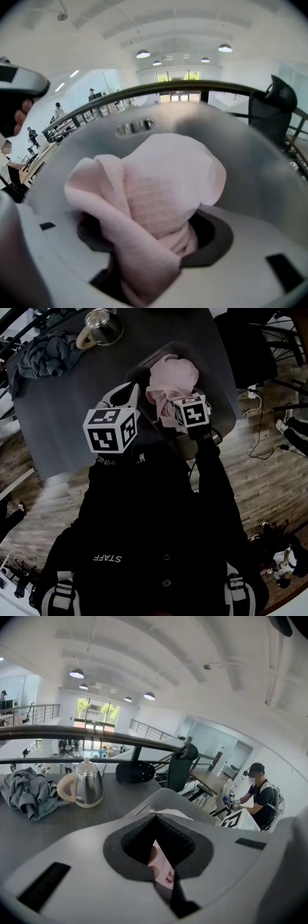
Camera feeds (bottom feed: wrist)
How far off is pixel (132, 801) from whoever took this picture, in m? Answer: 0.490 m.
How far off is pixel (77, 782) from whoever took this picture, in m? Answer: 0.296 m.
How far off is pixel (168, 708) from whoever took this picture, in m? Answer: 4.119 m.
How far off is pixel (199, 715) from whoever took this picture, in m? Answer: 3.046 m.
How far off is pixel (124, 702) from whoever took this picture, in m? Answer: 5.119 m.
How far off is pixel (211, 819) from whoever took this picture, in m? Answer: 0.273 m.
